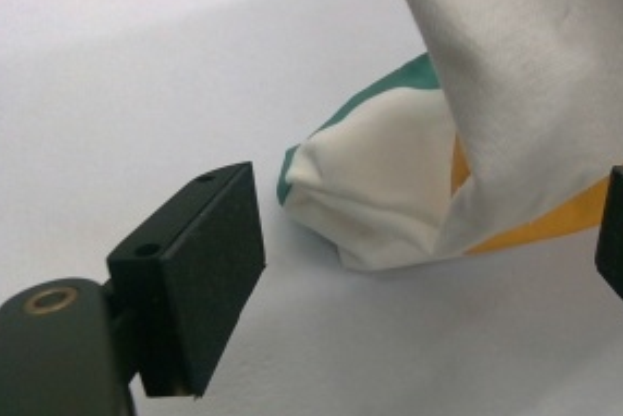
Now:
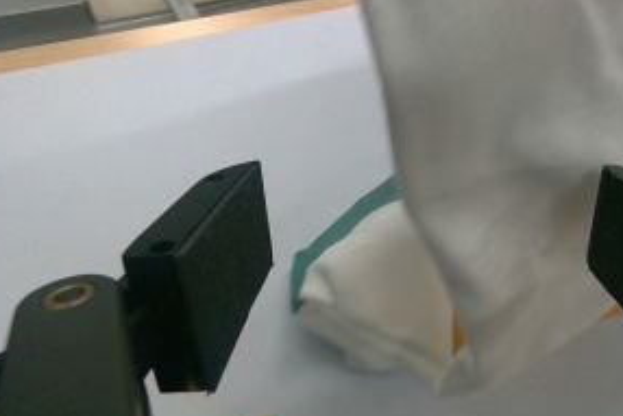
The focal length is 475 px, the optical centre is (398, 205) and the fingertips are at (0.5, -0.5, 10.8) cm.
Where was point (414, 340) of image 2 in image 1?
[408, 205]
